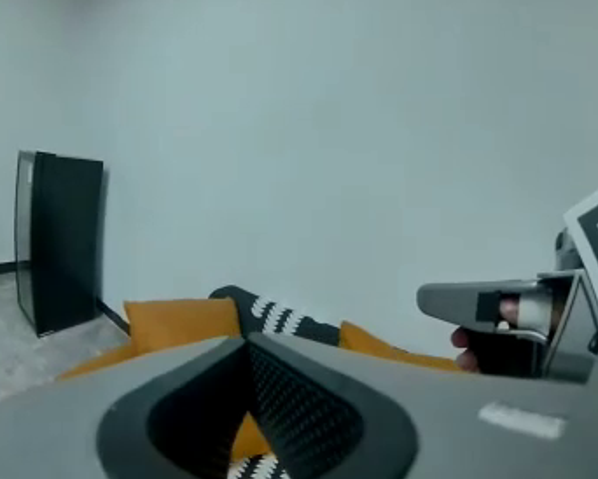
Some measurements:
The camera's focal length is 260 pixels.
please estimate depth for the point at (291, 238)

Maybe 900 mm.

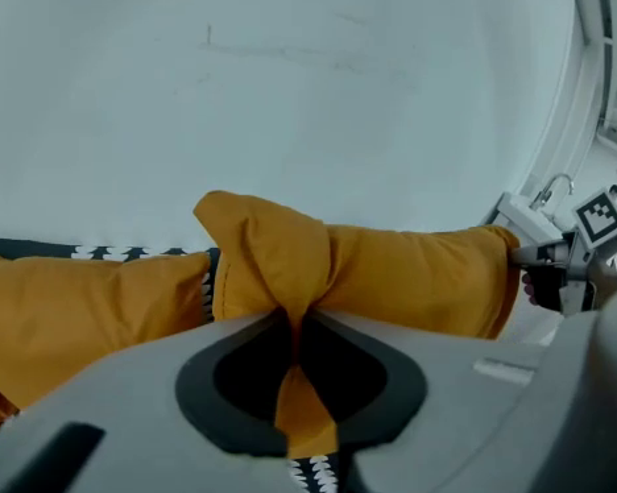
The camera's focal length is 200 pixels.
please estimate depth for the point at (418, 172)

Maybe 363 mm.

